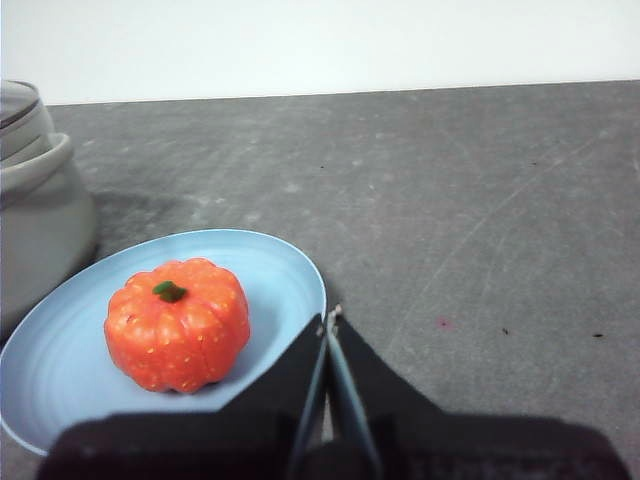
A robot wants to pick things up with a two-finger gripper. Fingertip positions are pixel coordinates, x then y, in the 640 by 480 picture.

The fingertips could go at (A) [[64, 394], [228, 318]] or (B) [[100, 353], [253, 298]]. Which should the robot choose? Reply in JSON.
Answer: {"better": "B", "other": "finger_hits_object"}

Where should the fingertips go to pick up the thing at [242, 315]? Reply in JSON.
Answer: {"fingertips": [[100, 357], [252, 295]]}

